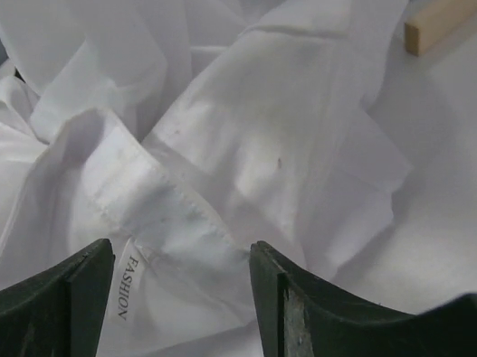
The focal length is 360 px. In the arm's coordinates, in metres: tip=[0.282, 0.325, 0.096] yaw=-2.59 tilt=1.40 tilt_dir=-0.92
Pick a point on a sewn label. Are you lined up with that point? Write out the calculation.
Sewn label: pixel (124, 292)
Going straight down, the gripper lands at: (196, 250)
Error right in the image: about -0.036 m
Error up in the image: about -0.014 m
Image right, in the arm's axes = (cos(yaw), sin(yaw)) = (cos(-2.59), sin(-2.59)) = (-0.852, -0.524)
Image up, in the arm's axes = (-sin(yaw), cos(yaw)) = (0.524, -0.852)
Move = error right * image right + error up * image up = -0.036 * (-0.852, -0.524) + (-0.014) * (0.524, -0.852) = (0.023, 0.031) m
Target = tip + move = (0.282, 0.325) + (0.023, 0.031) = (0.305, 0.356) m
Length of the move = sqrt(0.023^2 + 0.031^2) = 0.039 m
Lined up (within 0.02 m)? 0.039 >= 0.02, so no
